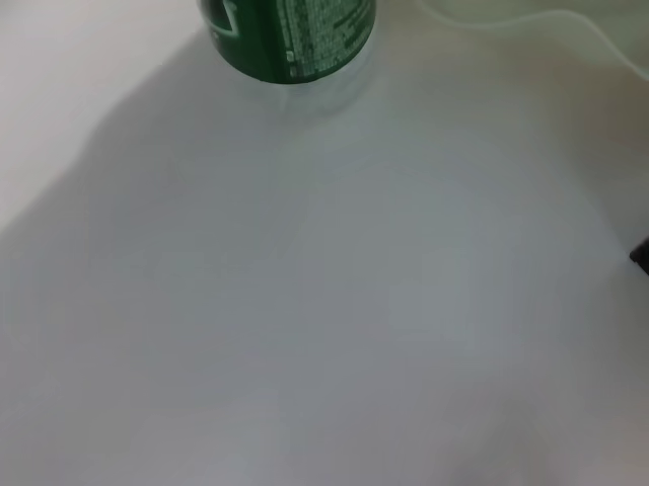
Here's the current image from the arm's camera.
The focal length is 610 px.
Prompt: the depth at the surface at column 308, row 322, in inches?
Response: 8.3

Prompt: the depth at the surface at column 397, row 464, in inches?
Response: 7.7

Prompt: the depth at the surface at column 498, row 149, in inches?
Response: 8.9

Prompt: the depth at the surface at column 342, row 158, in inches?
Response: 8.9

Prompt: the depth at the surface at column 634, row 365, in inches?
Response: 7.9

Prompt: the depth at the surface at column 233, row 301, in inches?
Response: 8.4

